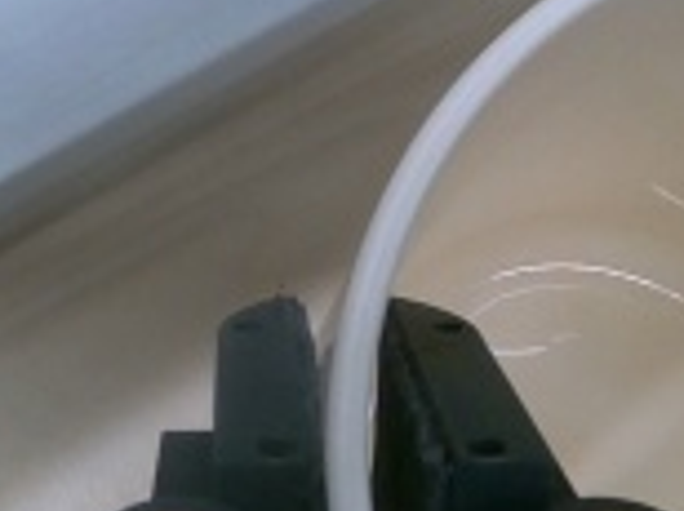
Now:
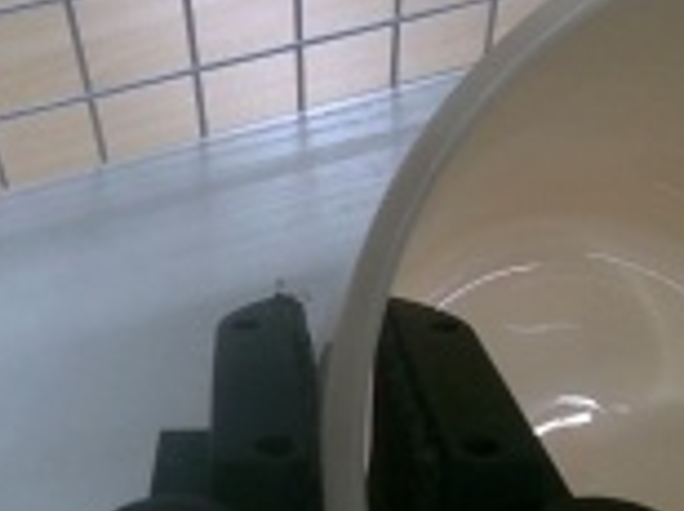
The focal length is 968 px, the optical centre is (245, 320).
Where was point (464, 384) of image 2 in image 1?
on the gripper
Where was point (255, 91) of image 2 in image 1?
out of view
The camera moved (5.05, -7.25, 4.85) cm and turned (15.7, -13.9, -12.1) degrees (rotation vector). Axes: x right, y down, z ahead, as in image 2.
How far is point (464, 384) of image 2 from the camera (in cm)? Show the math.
Match in image 1: it moves with the camera, so can't triangulate
Depth by eye ≈ 8.7 cm
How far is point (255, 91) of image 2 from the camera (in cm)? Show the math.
Match in image 1: out of view, so can't triangulate
Depth by eye ≈ 26.4 cm
